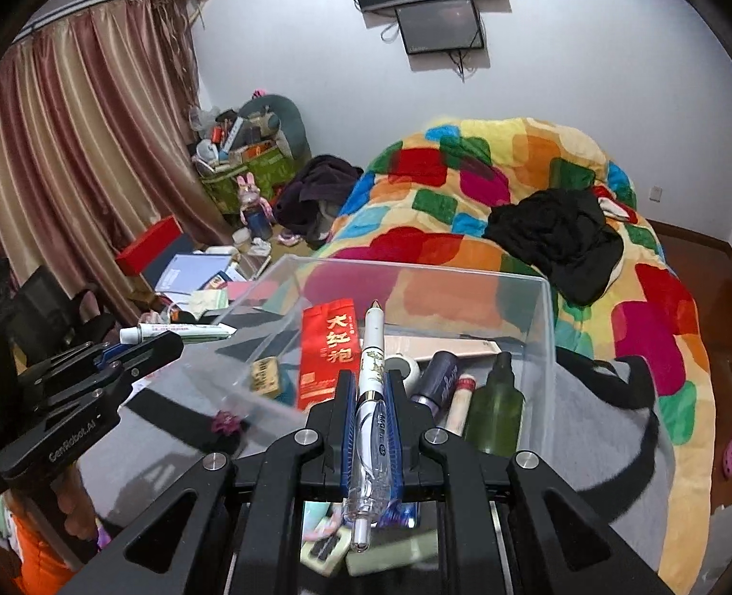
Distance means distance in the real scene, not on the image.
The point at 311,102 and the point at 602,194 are 64.3 inches apart.
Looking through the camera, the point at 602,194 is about 21.3 inches away.
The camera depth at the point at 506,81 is 42.3 inches.
